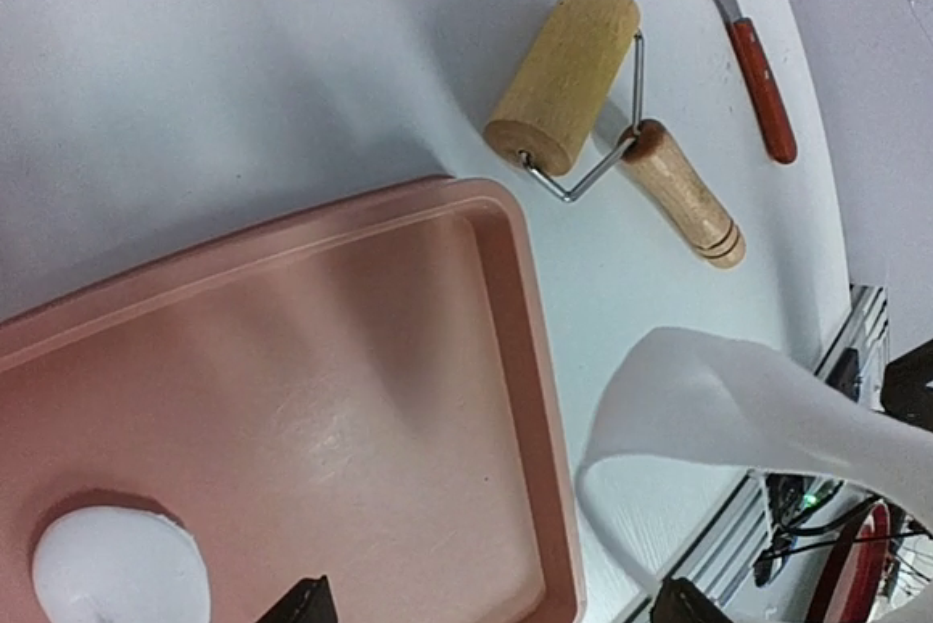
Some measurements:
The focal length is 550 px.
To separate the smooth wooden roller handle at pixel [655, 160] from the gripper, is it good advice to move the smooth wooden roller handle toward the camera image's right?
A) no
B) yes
B) yes
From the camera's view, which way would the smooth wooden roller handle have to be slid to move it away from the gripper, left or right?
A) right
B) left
A) right
